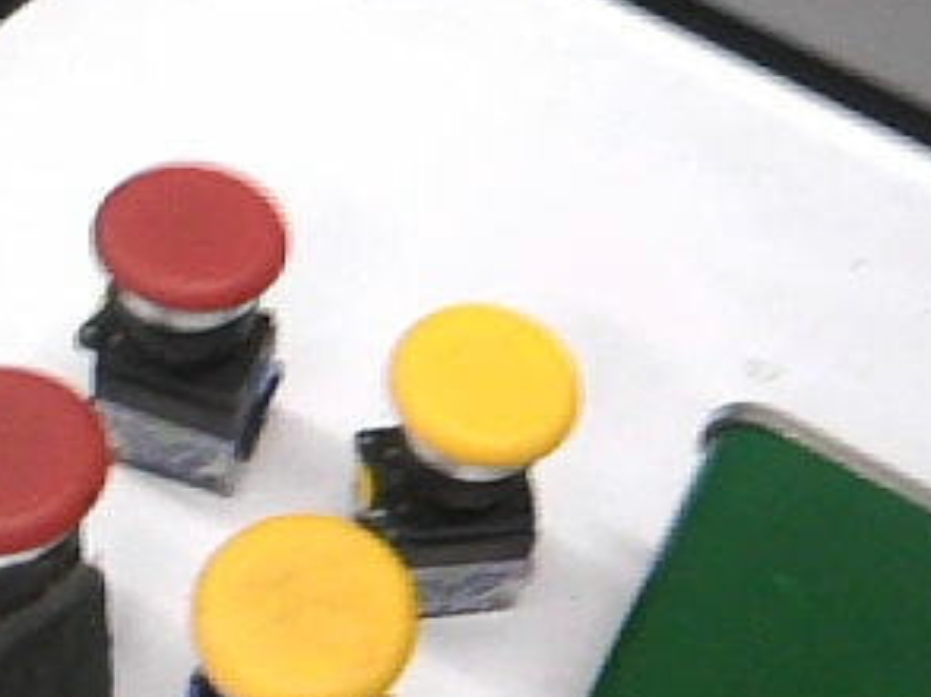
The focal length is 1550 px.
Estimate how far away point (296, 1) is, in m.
0.47
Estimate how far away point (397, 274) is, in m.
0.41
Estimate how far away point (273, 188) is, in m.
0.42
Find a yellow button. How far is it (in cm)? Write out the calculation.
Position in the image: (305, 609)
Edge pixels: (194, 619), (416, 619)
Size in the image = 416 - 194 = 222 px
Real size: about 3.7 cm
Depth = focal length * real size / size in the image = 1550 * 3.7 / 222 = 25.8 cm
